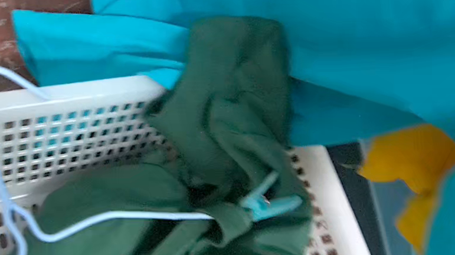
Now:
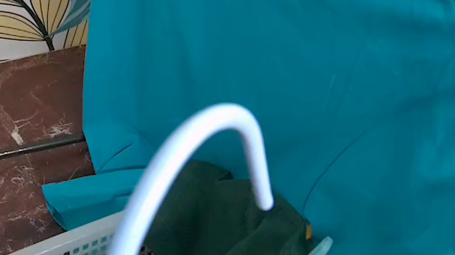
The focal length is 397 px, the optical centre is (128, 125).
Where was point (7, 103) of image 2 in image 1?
out of view
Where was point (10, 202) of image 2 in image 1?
out of view
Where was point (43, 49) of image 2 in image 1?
out of view
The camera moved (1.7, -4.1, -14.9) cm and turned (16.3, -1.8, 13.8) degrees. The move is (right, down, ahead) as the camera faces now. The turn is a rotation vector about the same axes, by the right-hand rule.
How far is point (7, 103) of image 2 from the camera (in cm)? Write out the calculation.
In image 1: out of view, so can't triangulate
Depth by eye ≈ 63.3 cm
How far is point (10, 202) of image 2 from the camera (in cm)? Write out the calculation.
In image 1: out of view, so can't triangulate
Depth by eye ≈ 52.4 cm
